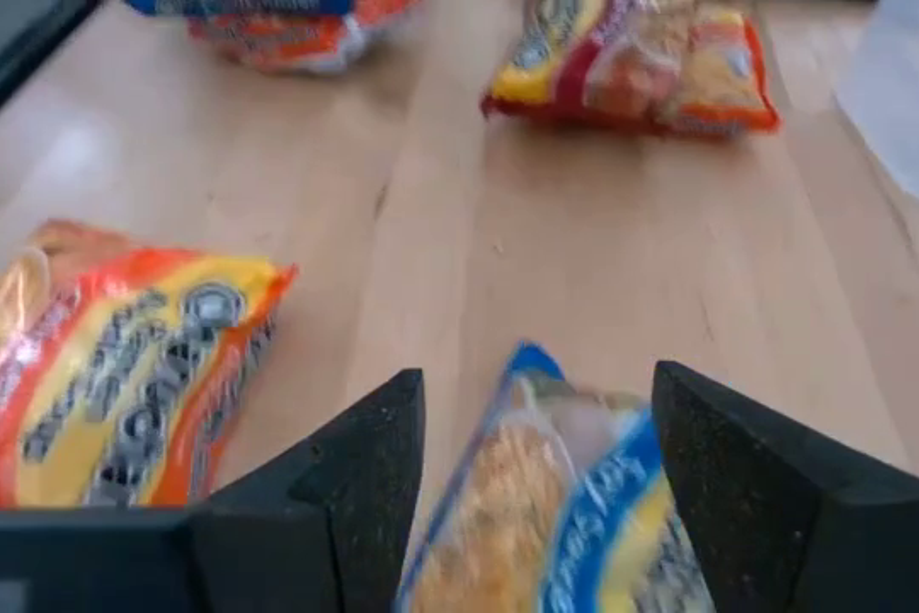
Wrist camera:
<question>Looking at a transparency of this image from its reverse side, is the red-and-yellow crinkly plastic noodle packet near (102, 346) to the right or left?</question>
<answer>right</answer>
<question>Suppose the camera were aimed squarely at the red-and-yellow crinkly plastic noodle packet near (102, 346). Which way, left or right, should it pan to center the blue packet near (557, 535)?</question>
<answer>right</answer>
